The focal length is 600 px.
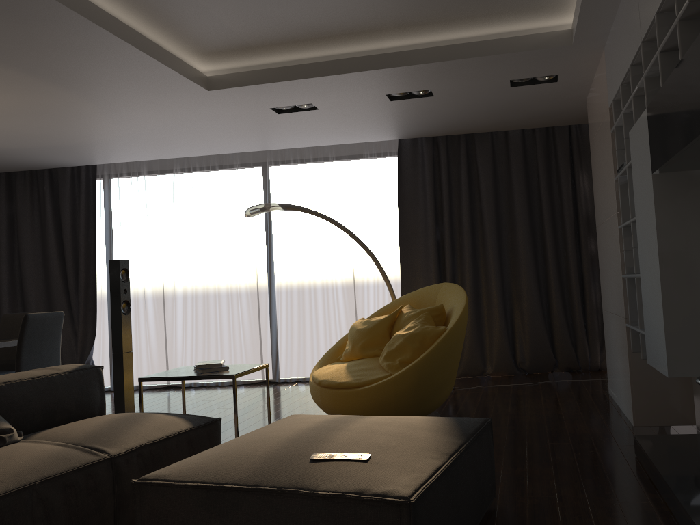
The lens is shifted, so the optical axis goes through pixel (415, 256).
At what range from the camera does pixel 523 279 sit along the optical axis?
6.14m

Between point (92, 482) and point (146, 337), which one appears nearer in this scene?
point (92, 482)

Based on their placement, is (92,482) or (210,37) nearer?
(92,482)

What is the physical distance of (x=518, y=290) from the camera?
6206mm

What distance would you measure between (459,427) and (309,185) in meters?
4.67

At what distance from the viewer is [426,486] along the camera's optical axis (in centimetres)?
186

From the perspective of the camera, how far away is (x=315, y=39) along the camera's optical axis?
404 cm

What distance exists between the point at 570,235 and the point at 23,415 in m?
4.78

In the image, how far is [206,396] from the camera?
6089 millimetres

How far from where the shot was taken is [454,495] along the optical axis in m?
2.06

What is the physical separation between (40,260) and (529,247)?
5463 mm

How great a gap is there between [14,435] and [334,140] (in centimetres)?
412

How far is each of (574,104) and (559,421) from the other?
108 inches

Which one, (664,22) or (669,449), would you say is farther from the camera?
(669,449)

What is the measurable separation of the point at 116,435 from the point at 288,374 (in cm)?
407

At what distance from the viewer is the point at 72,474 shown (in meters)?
2.26

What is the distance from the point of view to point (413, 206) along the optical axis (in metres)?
6.30

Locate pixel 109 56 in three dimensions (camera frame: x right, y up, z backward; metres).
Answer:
(-1.87, 1.22, -3.66)

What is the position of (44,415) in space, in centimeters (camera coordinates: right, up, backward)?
(-184, -79, -298)

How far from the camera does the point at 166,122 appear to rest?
5081 millimetres

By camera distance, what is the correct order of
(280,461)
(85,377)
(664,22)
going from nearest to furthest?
1. (280,461)
2. (664,22)
3. (85,377)

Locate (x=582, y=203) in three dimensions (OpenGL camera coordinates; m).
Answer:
(1.68, 0.54, -6.07)

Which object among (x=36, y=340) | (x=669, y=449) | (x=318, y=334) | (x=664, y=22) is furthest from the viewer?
(x=318, y=334)
